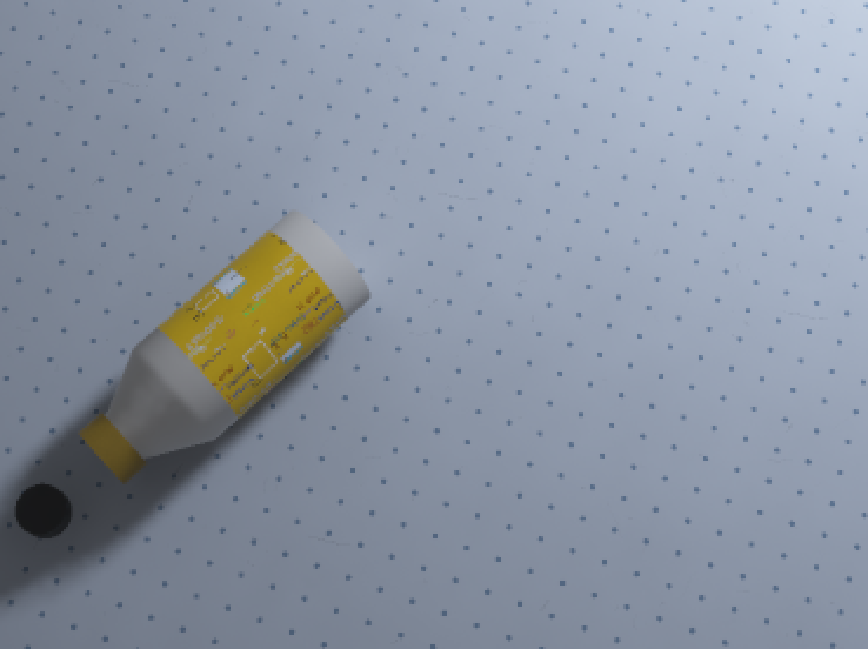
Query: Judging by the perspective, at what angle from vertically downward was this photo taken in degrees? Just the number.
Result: 16
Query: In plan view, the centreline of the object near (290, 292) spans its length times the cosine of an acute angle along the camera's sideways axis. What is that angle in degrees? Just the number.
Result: 44
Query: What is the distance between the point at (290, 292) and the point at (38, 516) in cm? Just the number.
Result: 14.6
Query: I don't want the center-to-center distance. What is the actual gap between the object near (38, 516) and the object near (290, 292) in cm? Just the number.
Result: 2.2
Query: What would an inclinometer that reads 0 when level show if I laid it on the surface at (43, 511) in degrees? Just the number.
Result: 0
